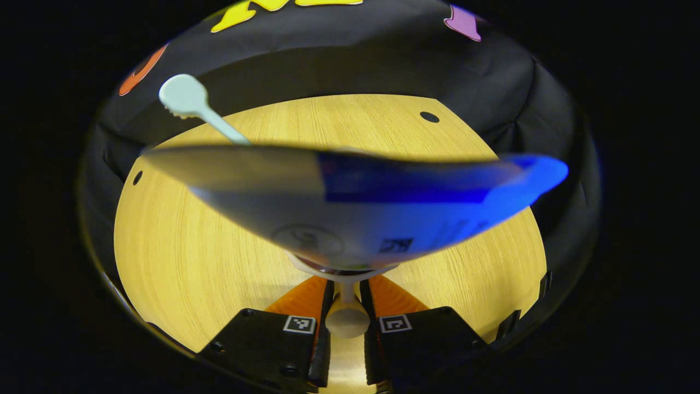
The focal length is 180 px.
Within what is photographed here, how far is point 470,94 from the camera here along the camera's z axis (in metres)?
0.283

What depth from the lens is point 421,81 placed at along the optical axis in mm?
296

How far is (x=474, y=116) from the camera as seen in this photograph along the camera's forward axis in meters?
0.332

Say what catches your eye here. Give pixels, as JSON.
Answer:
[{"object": "cup", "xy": [347, 320]}]
